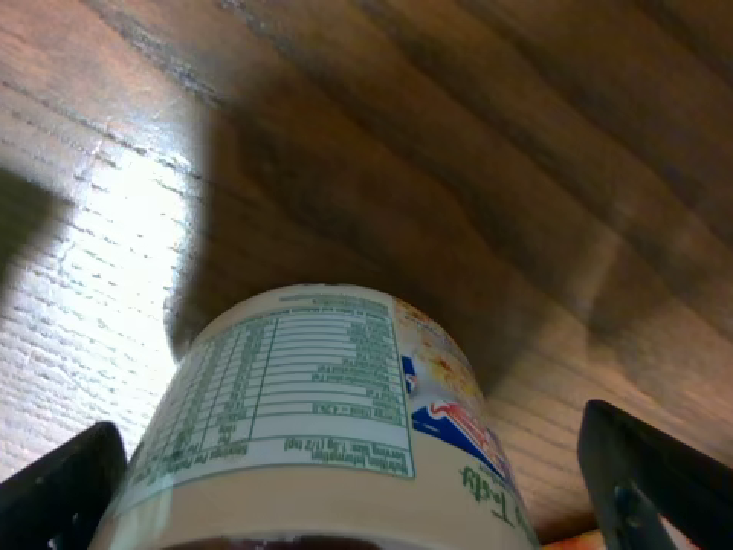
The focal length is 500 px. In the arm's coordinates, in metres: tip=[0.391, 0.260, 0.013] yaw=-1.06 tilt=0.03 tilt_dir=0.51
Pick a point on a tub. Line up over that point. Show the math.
Tub: pixel (330, 420)
Where the gripper would land: (339, 387)
Gap right in the image ≈ -0.001 m
Gap up in the image ≈ 0.026 m (measured in the arm's xy plane; from this camera angle, the point appears below the landing spot)
Image right, in the arm's axes = (cos(yaw), sin(yaw)) = (cos(-1.06), sin(-1.06)) = (0.489, -0.872)
Image up, in the arm's axes = (-sin(yaw), cos(yaw)) = (0.872, 0.489)
Move = gap right * image right + gap up * image up = -0.001 * (0.489, -0.872) + 0.026 * (0.872, 0.489) = (0.022, 0.014) m
Target = tip + move = (0.391, 0.260) + (0.022, 0.014) = (0.413, 0.274) m
Distance to move = sqrt(0.022^2 + 0.014^2) = 0.026 m
Lined up before moving (within 0.02 m)? 0.026 >= 0.02, so no
